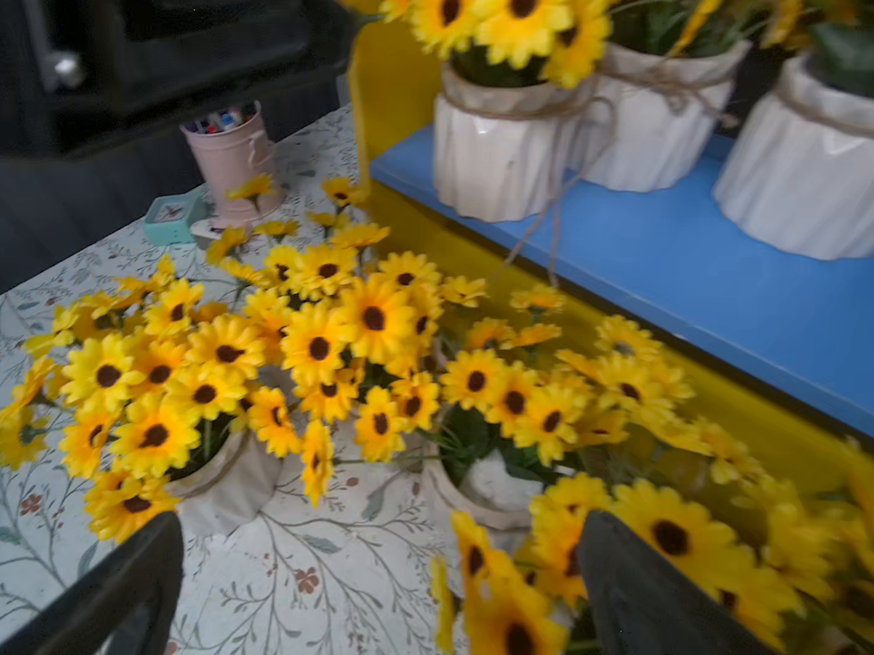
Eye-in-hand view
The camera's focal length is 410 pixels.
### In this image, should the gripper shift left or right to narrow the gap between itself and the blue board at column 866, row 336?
right

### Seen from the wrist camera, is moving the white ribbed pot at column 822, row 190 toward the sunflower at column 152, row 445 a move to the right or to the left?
left

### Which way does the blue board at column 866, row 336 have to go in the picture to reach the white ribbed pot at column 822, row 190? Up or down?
up

